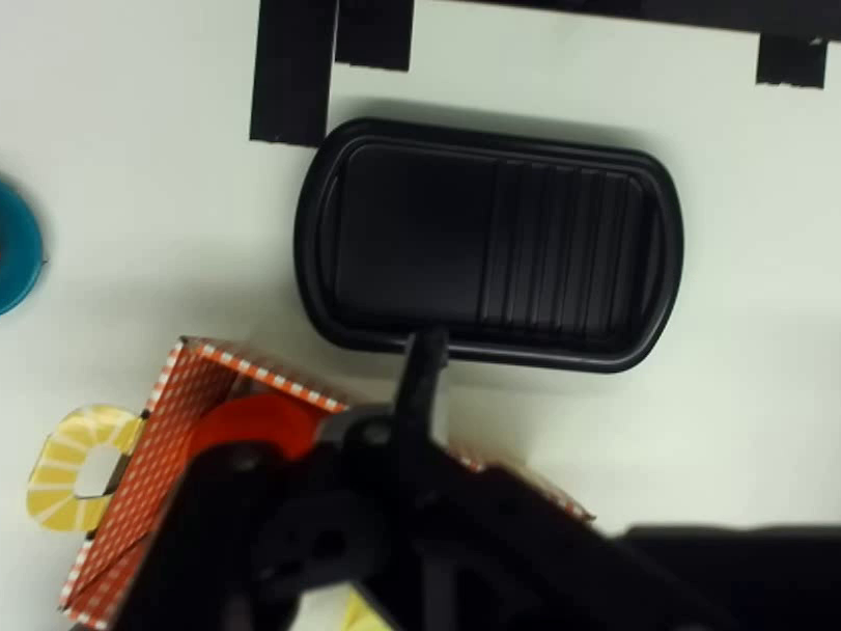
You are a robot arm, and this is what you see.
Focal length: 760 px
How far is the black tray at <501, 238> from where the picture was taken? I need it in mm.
Roughly 526 mm
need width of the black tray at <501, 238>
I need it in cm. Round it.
Roughly 15 cm
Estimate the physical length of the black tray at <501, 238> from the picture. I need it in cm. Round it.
Roughly 25 cm
